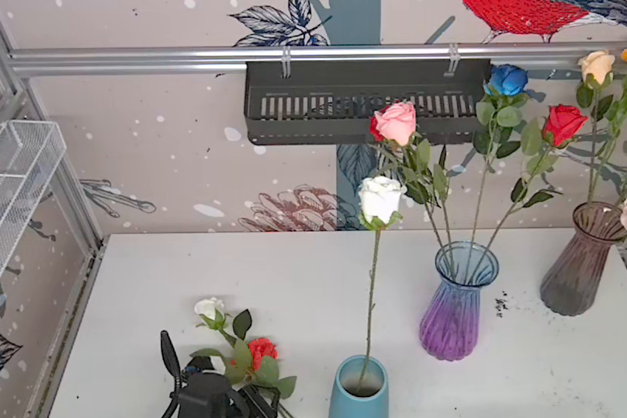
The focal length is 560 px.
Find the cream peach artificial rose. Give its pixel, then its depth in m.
(597, 66), 0.901 m
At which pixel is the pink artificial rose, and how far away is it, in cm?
(427, 184), 86.7 cm
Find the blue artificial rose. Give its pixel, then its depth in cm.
(502, 108), 85.4 cm
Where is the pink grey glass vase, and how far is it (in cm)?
(570, 284), 107.2 cm
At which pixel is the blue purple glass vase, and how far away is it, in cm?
(451, 320), 109.8 cm
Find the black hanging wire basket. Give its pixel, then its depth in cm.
(304, 104), 110.3 cm
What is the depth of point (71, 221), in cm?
122.3
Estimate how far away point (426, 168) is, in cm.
88.5
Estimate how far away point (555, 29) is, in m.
0.958
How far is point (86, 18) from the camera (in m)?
0.933
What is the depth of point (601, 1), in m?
0.924
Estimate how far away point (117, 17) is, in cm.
92.6
